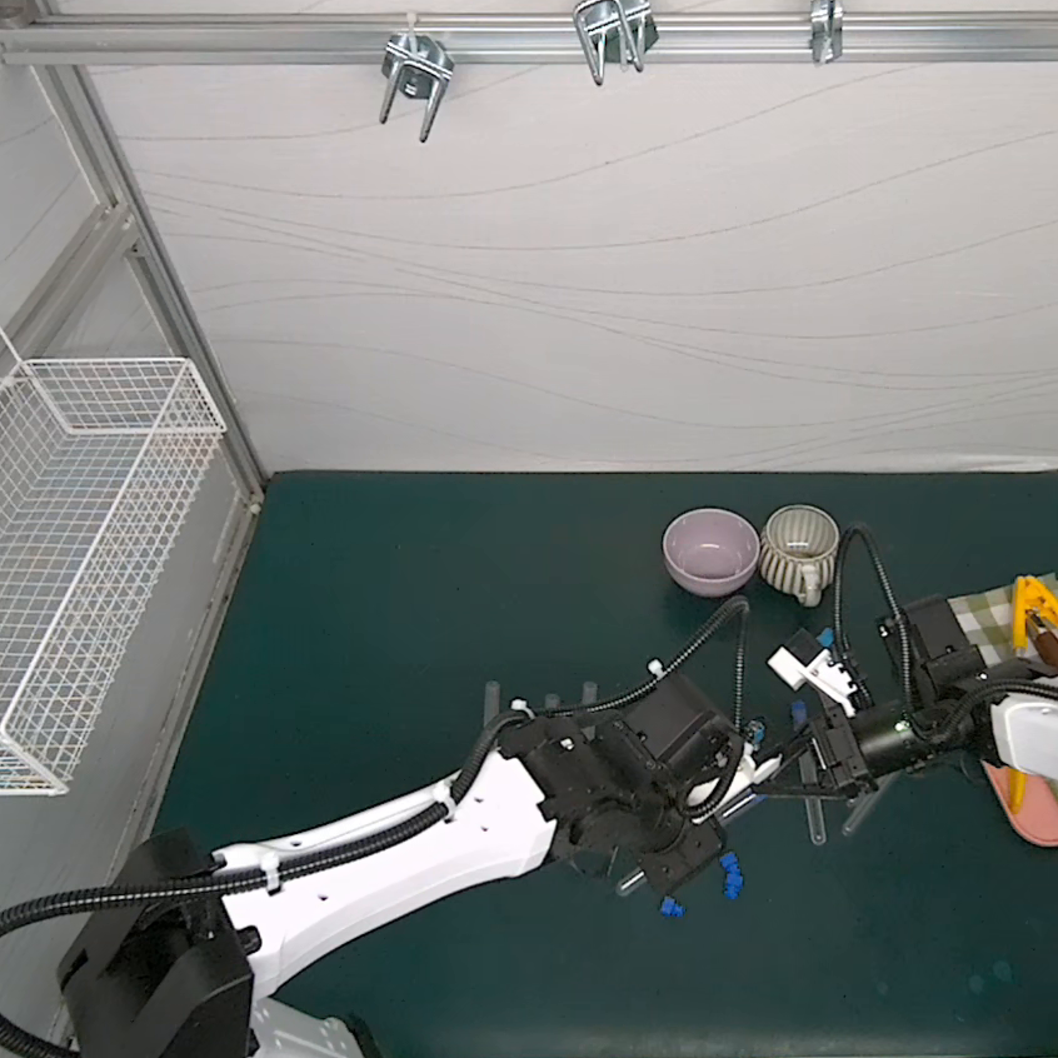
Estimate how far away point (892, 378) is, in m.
1.161
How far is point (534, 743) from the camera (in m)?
0.569
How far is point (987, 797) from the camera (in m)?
0.940
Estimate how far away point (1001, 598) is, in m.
1.090
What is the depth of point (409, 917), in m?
0.506
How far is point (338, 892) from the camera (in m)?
0.459
